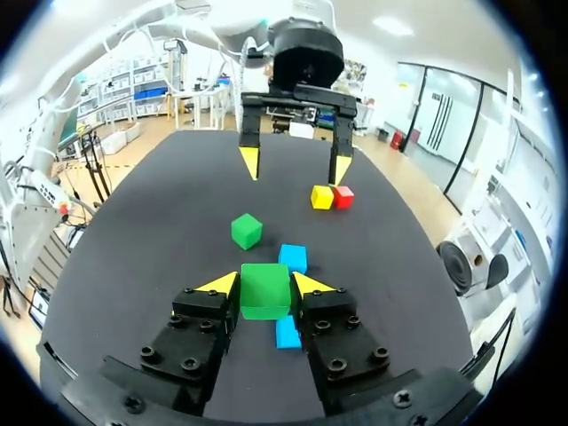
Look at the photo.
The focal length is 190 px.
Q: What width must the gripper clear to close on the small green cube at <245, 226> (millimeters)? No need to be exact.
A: 41 millimeters.
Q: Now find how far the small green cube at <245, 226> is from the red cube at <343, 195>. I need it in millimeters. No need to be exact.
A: 189 millimeters.
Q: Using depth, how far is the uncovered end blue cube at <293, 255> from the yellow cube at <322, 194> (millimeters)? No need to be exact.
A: 141 millimeters.
